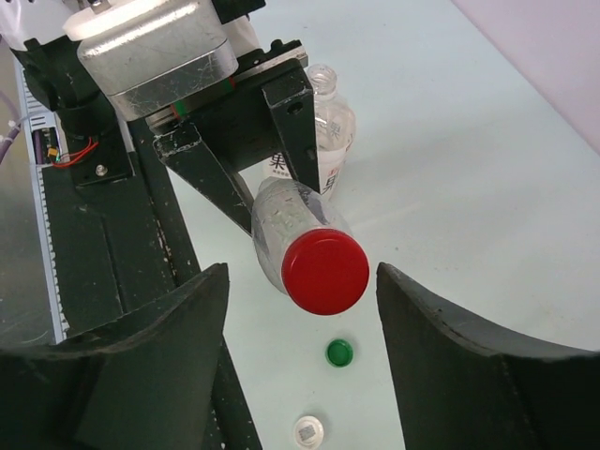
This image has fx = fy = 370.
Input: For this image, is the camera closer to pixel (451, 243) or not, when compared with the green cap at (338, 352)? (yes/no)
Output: No.
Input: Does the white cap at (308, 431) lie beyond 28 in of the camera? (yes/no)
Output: No.
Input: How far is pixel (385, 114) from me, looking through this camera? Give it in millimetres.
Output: 609 mm.
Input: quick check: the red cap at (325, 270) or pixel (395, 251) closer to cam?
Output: The red cap at (325, 270).
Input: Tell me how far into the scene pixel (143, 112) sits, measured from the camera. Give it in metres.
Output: 0.117 m.
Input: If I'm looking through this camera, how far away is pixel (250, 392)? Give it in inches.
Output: 15.2 in.
